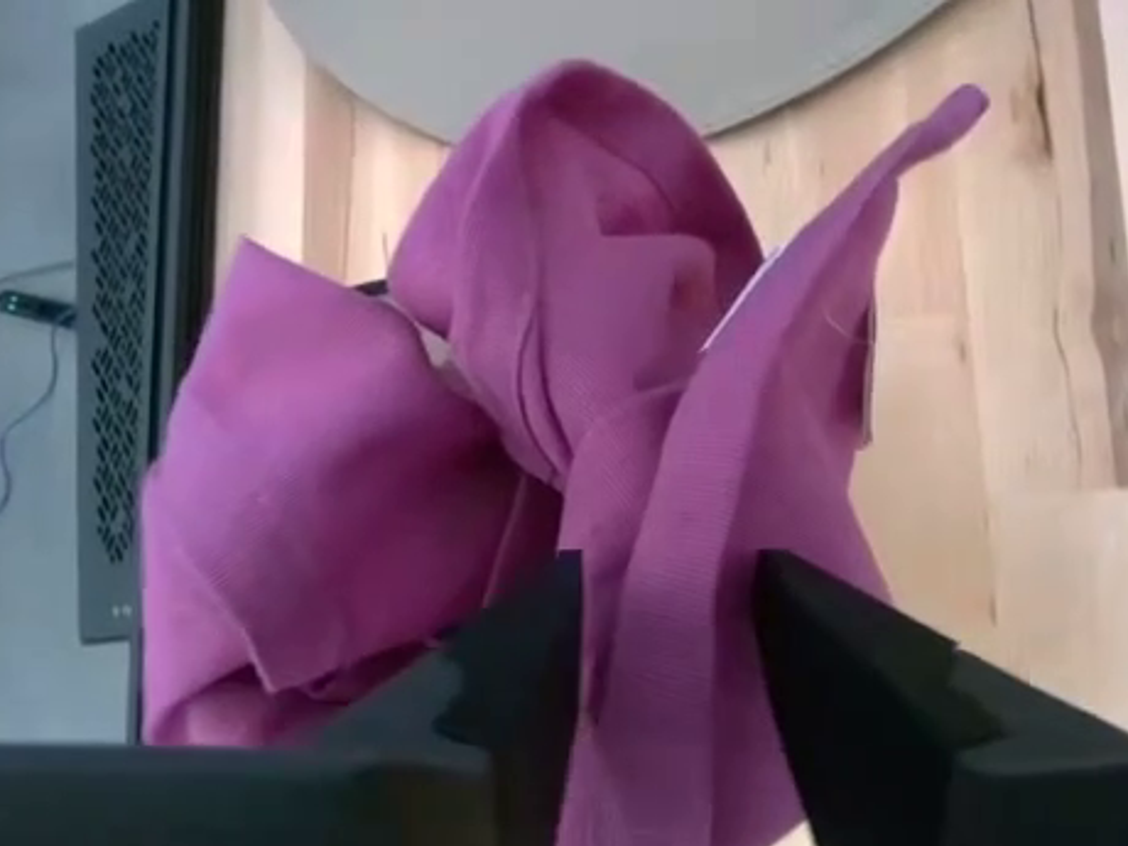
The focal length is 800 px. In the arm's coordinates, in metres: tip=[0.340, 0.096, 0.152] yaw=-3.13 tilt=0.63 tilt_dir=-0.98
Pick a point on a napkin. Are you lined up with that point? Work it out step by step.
Napkin: at (550, 442)
Spot straight below the gripper: (677, 587)
Offset right in the picture ≈ -0.016 m
Offset up in the picture ≈ 0.020 m
Picture right, in the arm's axes = (cos(yaw), sin(yaw)) = (cos(-3.13), sin(-3.13)) = (-1.000, -0.012)
Picture up, in the arm's axes = (-sin(yaw), cos(yaw)) = (0.012, -1.000)
Move = offset right × picture right + offset up × picture up = -0.016 × (-1.000, -0.012) + 0.020 × (0.012, -1.000) = (0.016, -0.020) m
New position = tip + move = (0.340, 0.096) + (0.016, -0.020) = (0.356, 0.076) m
Length of the move = √(0.016² + (-0.020)²) = 0.026 m
Lined up (within 0.02 m)? 0.026 ≥ 0.02, so no
